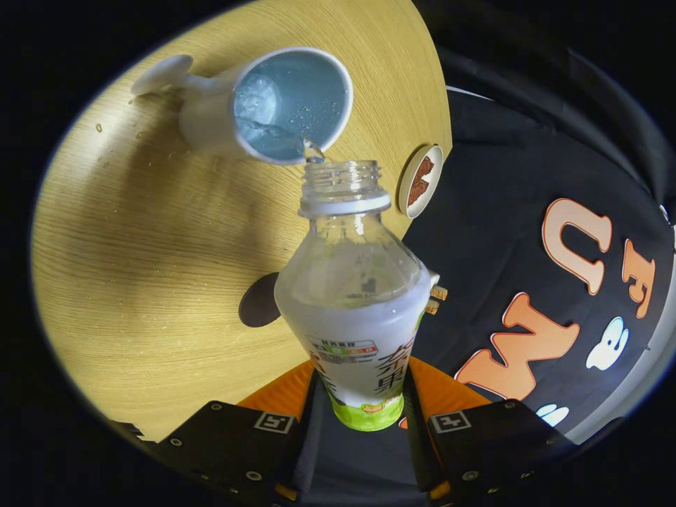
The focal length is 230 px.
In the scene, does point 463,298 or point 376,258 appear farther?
point 463,298

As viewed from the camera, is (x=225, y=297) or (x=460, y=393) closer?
(x=460, y=393)

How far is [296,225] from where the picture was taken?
332 millimetres

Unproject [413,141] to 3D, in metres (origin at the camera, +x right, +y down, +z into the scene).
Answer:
(0.156, -0.284, 0.429)

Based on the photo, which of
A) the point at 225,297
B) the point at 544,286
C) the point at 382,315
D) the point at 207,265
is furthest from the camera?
the point at 544,286

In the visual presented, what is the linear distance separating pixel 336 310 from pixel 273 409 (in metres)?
0.069

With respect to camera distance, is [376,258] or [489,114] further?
[489,114]

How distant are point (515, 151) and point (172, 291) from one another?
3.226 feet

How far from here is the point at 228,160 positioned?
200mm

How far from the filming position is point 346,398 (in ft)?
0.349

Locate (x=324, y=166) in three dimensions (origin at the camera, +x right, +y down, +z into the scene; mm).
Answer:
(-5, -34, 73)

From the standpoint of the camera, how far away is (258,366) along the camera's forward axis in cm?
43.3

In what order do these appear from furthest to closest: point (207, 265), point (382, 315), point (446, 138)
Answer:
point (446, 138), point (207, 265), point (382, 315)

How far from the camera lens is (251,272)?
0.307 meters

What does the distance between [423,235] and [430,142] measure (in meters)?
0.305

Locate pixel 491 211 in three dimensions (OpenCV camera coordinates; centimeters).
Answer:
(44.4, -14.9, 56.1)

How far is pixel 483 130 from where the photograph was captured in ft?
1.985

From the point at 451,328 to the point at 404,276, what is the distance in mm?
584

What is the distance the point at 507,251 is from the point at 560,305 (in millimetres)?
256

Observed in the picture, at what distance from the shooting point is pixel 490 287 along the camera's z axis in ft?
1.693

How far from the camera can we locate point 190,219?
202mm

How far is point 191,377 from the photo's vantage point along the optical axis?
0.284 meters

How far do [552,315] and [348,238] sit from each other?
697 mm
